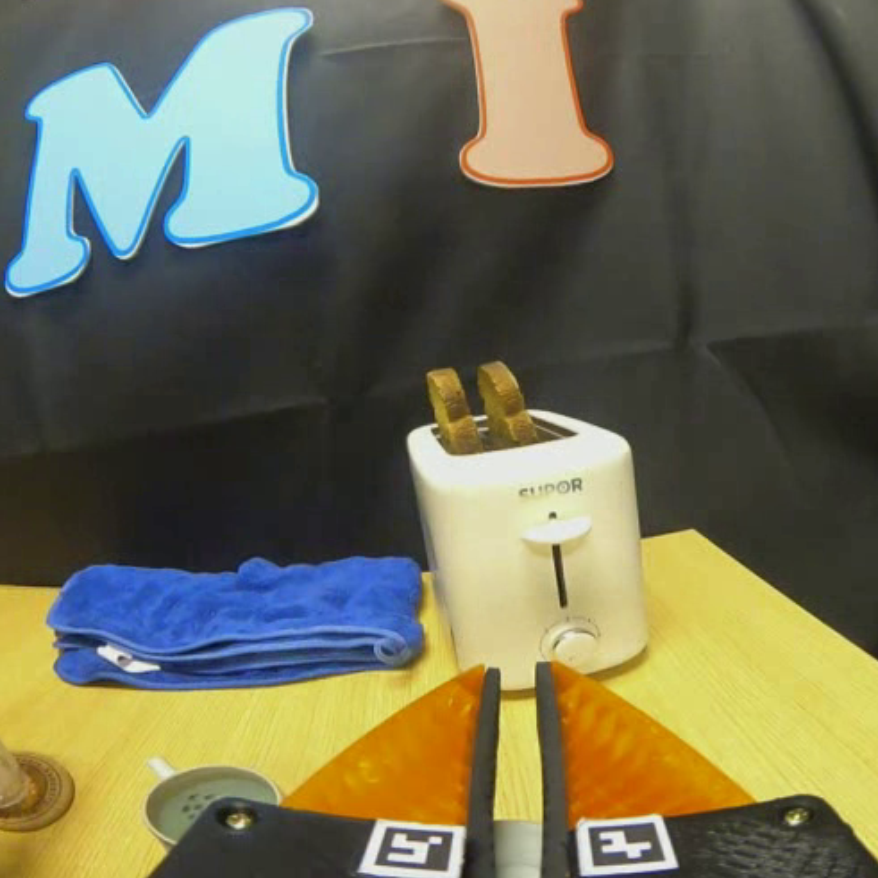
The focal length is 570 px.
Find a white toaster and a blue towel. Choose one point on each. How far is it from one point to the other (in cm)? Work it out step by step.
White toaster: pixel (528, 510), depth ≈ 30.3 cm
Blue towel: pixel (177, 630), depth ≈ 37.0 cm
Gap in the image plane ≈ 30.1 cm
Depth gap = 37.0 − 30.3 = 6.7 cm
Total distance = √(gap in the image plane² + depth gap²) = √(30.1² + 6.7²) = 30.8 cm
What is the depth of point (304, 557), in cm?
52.8
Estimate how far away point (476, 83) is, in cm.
49.4
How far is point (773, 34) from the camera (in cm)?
46.1
